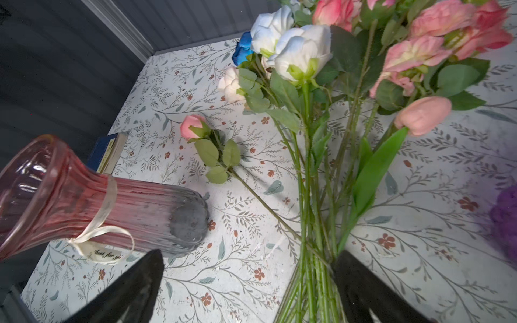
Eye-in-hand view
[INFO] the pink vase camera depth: 13.7 centimeters
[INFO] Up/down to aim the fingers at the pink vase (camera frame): up
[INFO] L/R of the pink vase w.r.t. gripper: left
